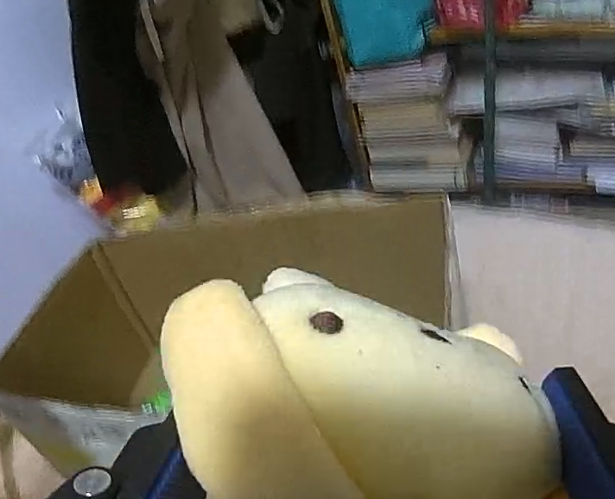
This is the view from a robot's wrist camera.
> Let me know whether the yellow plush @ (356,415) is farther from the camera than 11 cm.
Nope
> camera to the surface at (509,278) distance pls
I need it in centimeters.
It's 36.5 cm away.
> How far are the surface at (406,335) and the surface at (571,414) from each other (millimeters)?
Roughly 35 mm.
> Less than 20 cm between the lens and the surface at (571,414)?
Yep
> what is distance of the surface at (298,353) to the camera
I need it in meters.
Roughly 0.086 m.
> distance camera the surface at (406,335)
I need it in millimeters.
93 mm from the camera.
